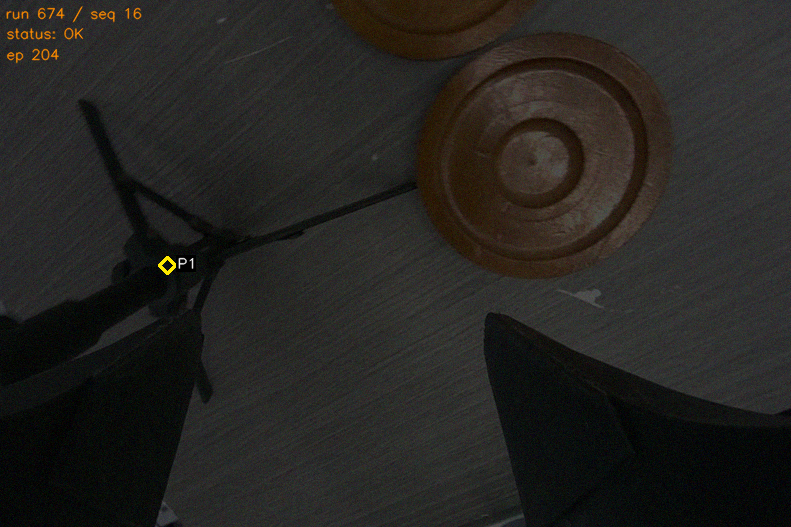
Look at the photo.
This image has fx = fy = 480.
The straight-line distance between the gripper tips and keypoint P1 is 9.7 centimetres.
